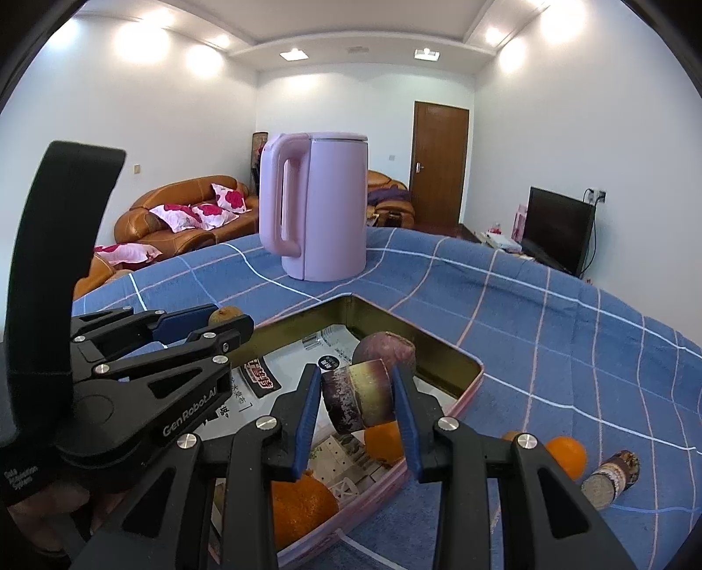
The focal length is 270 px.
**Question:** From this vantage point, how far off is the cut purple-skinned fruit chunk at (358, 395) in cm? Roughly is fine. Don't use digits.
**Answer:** eleven centimetres

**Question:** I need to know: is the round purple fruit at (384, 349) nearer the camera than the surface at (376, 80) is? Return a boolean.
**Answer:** true

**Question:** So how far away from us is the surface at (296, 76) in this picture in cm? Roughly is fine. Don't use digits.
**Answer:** three hundred eighteen centimetres

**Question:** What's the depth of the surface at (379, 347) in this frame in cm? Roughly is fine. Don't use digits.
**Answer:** eighteen centimetres

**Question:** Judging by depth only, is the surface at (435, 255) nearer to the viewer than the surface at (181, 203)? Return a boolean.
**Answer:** true

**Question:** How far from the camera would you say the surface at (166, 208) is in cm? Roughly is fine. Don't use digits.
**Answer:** one hundred seventy-eight centimetres

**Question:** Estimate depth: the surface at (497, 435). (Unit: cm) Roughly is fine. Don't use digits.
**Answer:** seventeen centimetres

